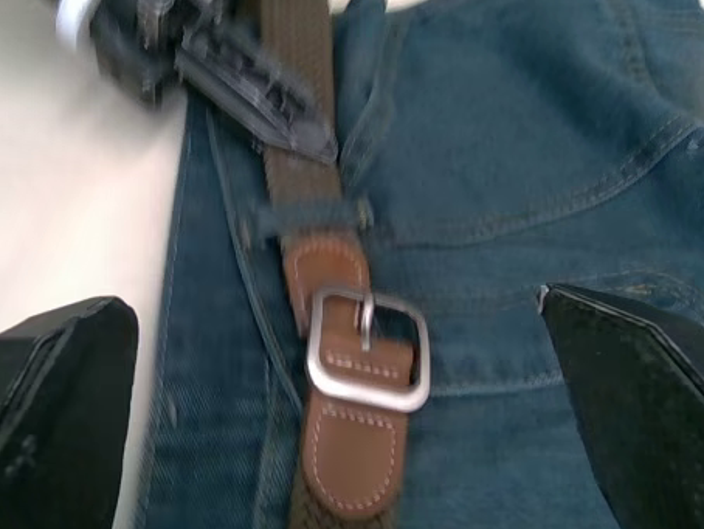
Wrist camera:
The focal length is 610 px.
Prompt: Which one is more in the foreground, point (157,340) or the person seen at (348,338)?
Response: not found

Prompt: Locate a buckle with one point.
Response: (368,348)

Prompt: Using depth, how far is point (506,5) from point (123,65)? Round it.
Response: 0.22 metres

